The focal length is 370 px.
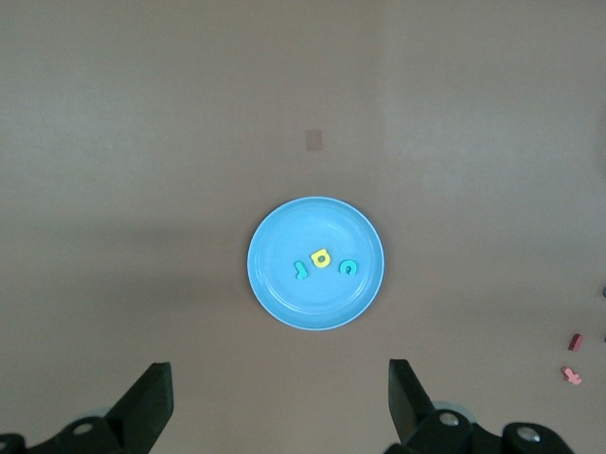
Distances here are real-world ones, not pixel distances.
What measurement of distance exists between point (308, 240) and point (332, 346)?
6.91 inches

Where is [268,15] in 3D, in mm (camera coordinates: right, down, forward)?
(-52, -300, 507)

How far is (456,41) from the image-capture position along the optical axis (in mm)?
515

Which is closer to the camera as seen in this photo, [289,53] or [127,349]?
[289,53]

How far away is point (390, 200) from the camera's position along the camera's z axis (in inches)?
21.51

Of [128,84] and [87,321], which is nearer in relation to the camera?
[128,84]

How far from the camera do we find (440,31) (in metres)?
0.51

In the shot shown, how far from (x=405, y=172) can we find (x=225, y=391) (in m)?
0.44

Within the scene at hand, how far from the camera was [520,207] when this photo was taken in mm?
552

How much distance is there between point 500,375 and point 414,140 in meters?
0.40

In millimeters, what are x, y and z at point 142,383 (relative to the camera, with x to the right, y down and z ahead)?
(-58, 54, 129)

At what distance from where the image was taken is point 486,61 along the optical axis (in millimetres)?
520

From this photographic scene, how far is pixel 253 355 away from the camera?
1.901 feet

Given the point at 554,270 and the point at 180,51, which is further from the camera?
the point at 554,270

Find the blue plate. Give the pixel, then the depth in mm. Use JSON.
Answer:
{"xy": [284, 298], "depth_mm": 556}

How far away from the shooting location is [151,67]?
51.5 centimetres

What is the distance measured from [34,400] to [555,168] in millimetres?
889

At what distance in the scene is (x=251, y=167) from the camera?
53.7cm
